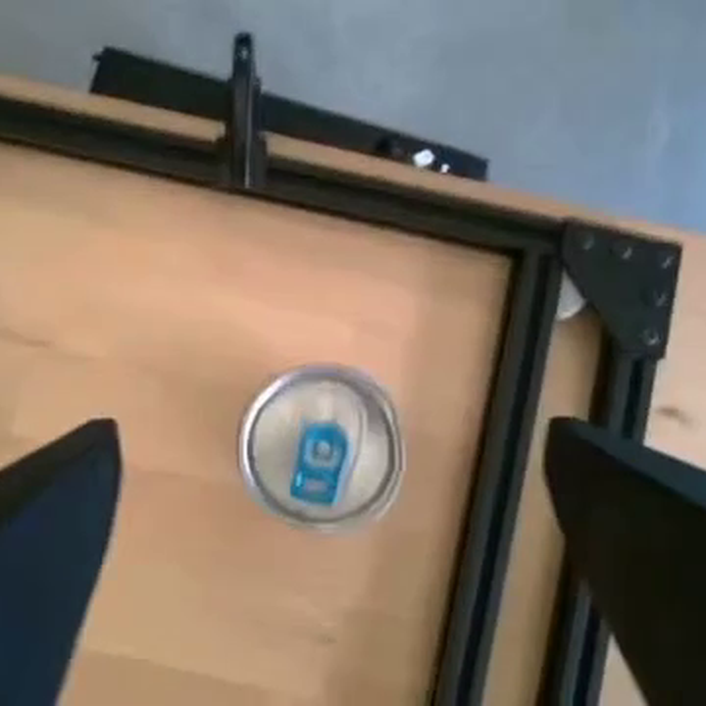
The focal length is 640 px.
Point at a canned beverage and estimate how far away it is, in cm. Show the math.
Position in the image: (320, 432)
Edge pixels: (240, 447), (403, 447)
Apparent size = 403 - 240 = 163 px
Physical size ~ 8.4 cm
Depth = focal length * physical size / apparent size = 640 * 8.4 / 163 = 33.0 cm
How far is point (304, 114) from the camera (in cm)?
34.9
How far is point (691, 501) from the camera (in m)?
0.077
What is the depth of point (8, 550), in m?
0.069
